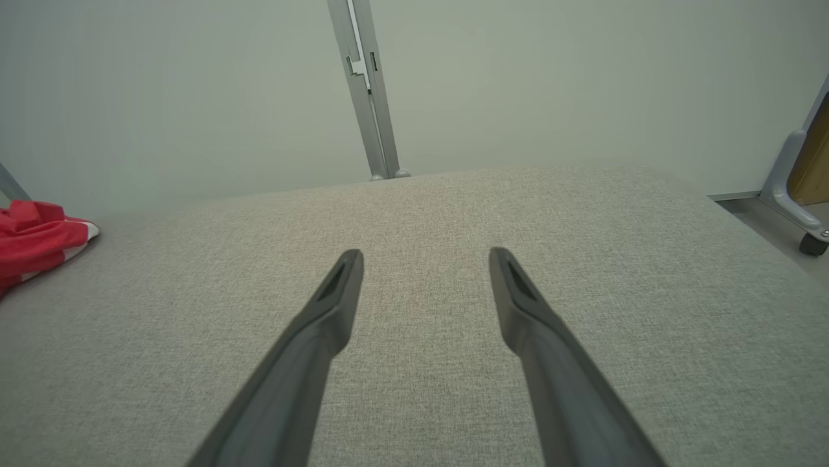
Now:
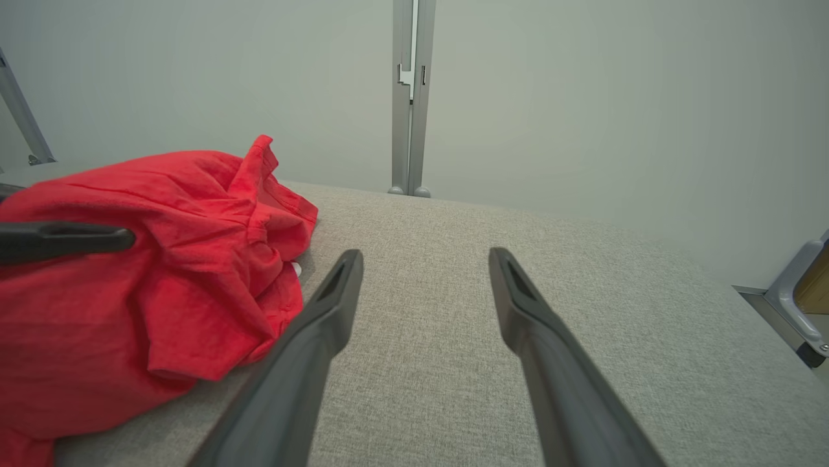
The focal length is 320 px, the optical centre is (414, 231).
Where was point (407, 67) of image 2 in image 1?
[356, 57]
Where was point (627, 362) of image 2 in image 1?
[590, 279]
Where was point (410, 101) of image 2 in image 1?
[368, 91]
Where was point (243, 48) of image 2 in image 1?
[199, 78]
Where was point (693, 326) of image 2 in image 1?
[655, 235]
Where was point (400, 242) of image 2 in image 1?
[374, 222]
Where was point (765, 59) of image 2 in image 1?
out of view
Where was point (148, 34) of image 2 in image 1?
[107, 87]
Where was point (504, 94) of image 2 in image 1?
[455, 60]
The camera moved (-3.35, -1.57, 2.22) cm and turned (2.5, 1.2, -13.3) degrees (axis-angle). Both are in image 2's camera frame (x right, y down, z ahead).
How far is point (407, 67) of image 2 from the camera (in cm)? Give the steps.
In image 1: (356, 57)
Lens distortion: small
Corrected for the turn = (356, 57) rotated by (-2.5, -1.2, 13.3) degrees = (390, 65)
Shift in x = 390 − 407 = -17 px
Pixels from centre = 390 − 414 = -24 px
Depth = (focal length × move right − pixels from centre × move ahead) / shift = (320 × (-3.35) − (-24) × 2.22) / (-17) = (-1072 − (-53.28)) / (-17) = -1018.72 / (-17) = 59.9 cm
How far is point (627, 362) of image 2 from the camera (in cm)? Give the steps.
In image 1: (590, 279)
Lens distortion: small
Corrected for the turn = (590, 279) rotated by (-2.5, -1.2, 13.3) degrees = (566, 331)
Shift in x = 566 − 627 = -61 px
Pixels from centre = 566 − 414 = 152 px
Depth = (focal length × move right − pixels from centre × move ahead) / shift = (320 × (-3.35) − 152 × 2.22) / (-61) = (-1072 − 337.44) / (-61) = -1409.44 / (-61) = 23.1 cm
